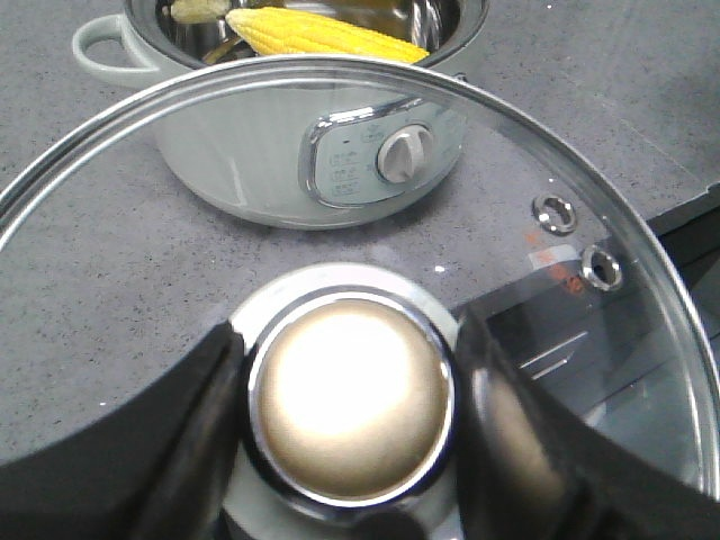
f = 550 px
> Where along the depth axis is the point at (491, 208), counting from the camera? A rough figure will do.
Approximately 429 millimetres
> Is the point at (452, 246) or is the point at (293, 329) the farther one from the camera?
The point at (452, 246)
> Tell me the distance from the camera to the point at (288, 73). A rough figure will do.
Approximately 185 millimetres
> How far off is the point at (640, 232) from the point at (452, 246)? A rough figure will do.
Approximately 224 millimetres
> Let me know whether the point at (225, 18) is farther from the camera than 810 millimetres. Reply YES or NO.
NO
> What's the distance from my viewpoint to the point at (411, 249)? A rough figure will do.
Approximately 401 millimetres
